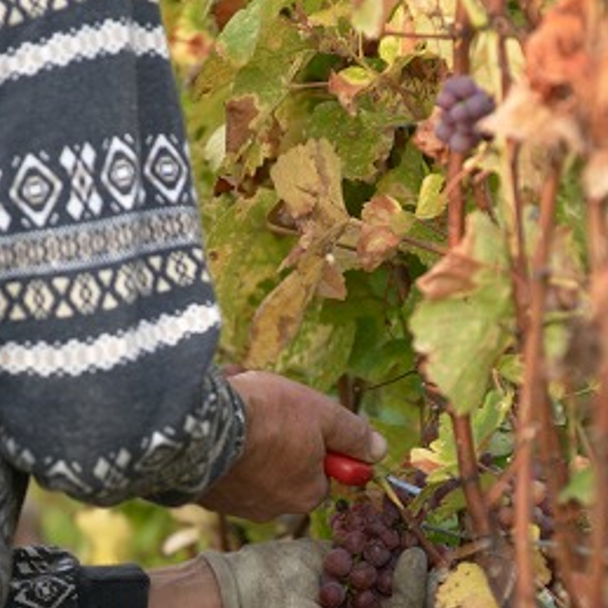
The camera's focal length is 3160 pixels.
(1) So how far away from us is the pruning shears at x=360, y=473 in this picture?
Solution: Around 2.54 m
